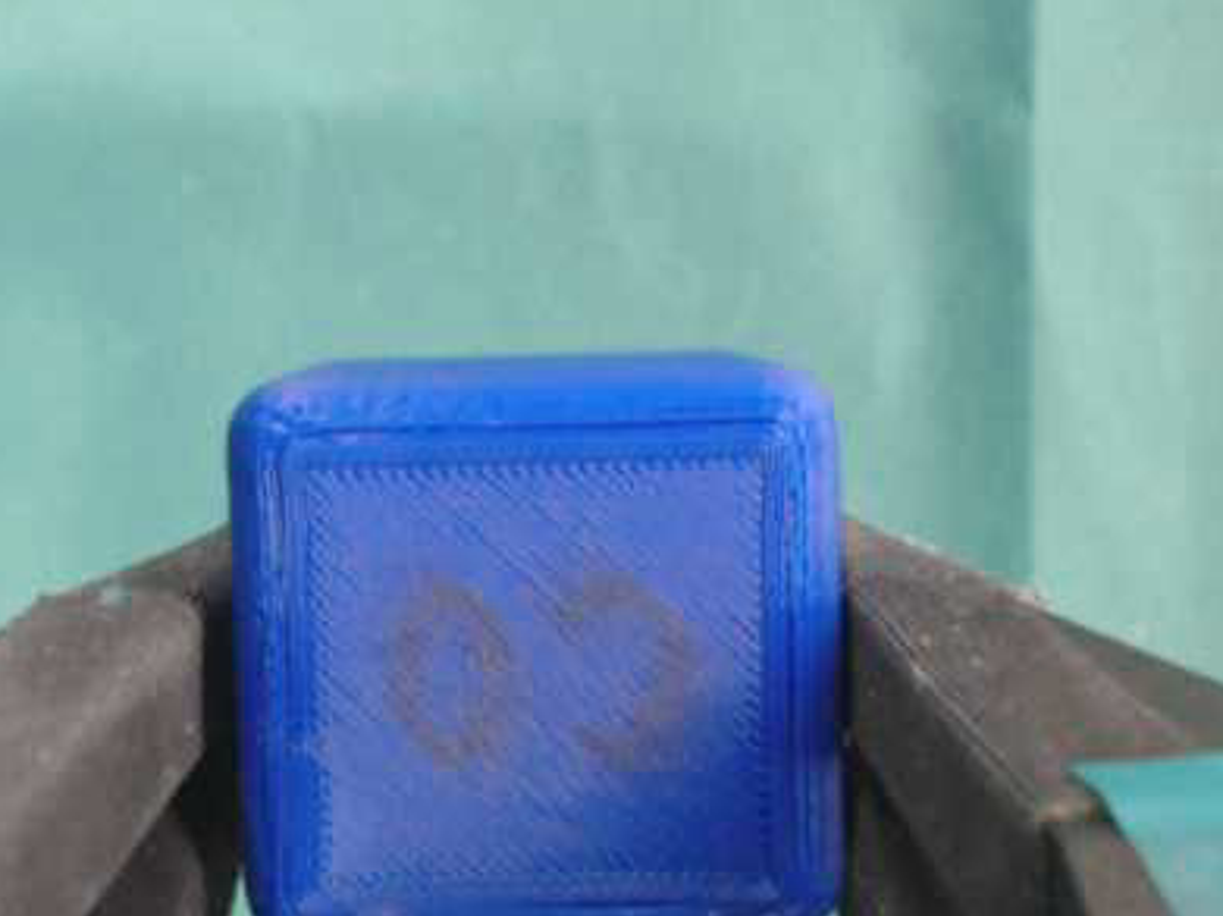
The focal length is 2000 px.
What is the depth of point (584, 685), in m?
0.132
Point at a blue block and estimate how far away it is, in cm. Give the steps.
Pixel: (534, 650)
Opposite edges: (237, 658), (842, 644)
Apparent size = √((842 − 237)² + (658 − 644)²) = 605 px
True size ≈ 4.0 cm
Depth = focal length × true size ÷ apparent size = 2000 × 4.0 ÷ 605 = 13.2 cm
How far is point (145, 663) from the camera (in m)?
0.124
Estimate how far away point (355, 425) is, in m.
0.132
